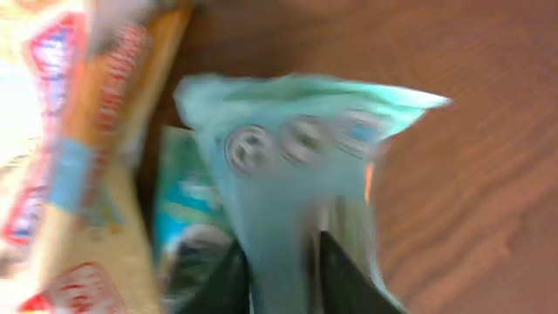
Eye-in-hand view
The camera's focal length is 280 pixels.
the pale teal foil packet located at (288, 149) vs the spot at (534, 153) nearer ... The pale teal foil packet located at (288, 149)
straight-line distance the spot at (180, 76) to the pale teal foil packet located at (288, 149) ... 8.5 cm
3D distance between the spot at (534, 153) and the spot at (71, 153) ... 30.3 cm
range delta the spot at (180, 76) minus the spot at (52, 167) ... 7.6 cm
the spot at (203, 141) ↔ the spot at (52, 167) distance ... 5.8 cm
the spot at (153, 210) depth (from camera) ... 13.8 cm
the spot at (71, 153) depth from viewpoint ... 9.7 cm
